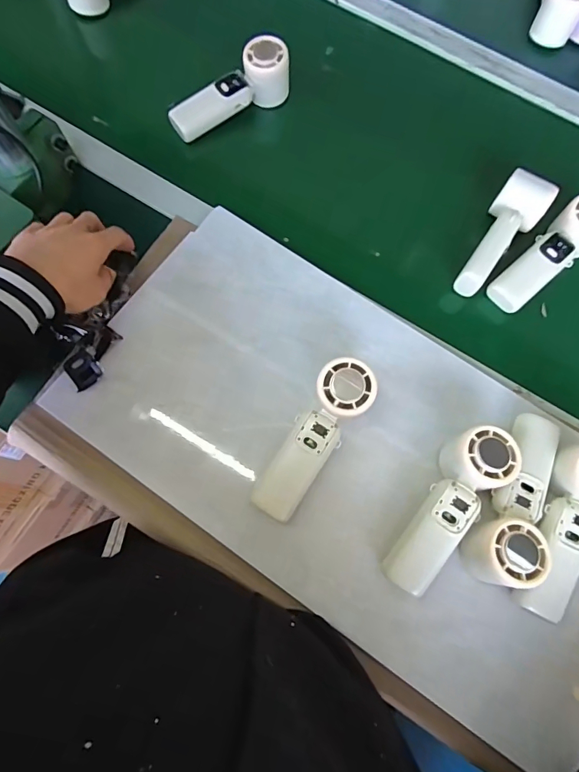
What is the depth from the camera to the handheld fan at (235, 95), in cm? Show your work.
Opposite edges: (182, 141), (288, 49)
Real size across the view ~ 17.7 cm
Apparent size = sqrt((288 - 182)**2 + (141 - 49)**2) = 140 px
Focal length ~ 420 px
Depth = focal length * real size / apparent size = 420 * 17.7 / 140 = 53.1 cm
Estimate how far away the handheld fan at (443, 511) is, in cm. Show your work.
Opposite edges: (505, 431), (387, 578)
Real size across the view ~ 17.6 cm
Apparent size = sqrt((505 - 387)**2 + (578 - 431)**2) = 189 px
Depth = focal length * real size / apparent size = 420 * 17.6 / 189 = 39.1 cm
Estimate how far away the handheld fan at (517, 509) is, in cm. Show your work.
Opposite edges: (556, 425), (488, 583)
Real size across the view ~ 16.1 cm
Apparent size = sqrt((556 - 488)**2 + (583 - 425)**2) = 172 px
Depth = focal length * real size / apparent size = 420 * 16.1 / 172 = 39.3 cm
